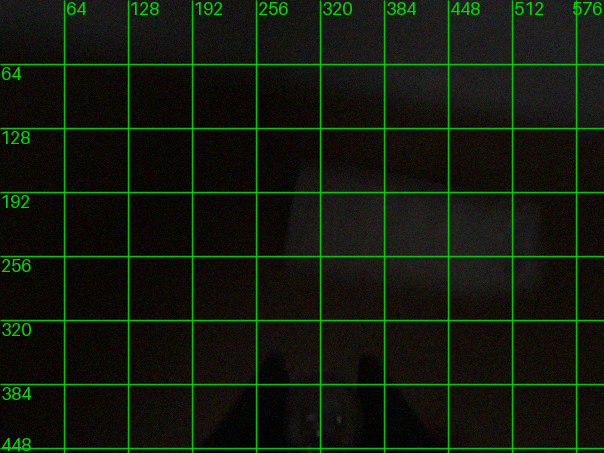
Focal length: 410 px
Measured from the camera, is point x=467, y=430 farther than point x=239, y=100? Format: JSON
{"result": false}
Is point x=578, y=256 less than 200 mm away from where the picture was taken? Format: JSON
{"result": false}
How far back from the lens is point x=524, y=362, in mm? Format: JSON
{"result_mm": 353}
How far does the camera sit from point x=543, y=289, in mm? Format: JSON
{"result_mm": 370}
